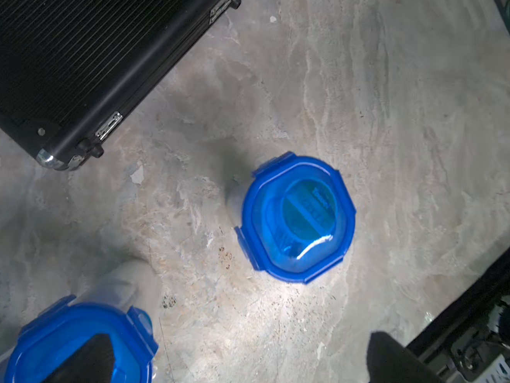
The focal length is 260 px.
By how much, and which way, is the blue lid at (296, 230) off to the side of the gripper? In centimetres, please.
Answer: Roughly 4.2 cm to the right for the blue lid at (296, 230).
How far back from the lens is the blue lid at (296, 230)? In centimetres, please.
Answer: Its depth is about 18.8 cm.
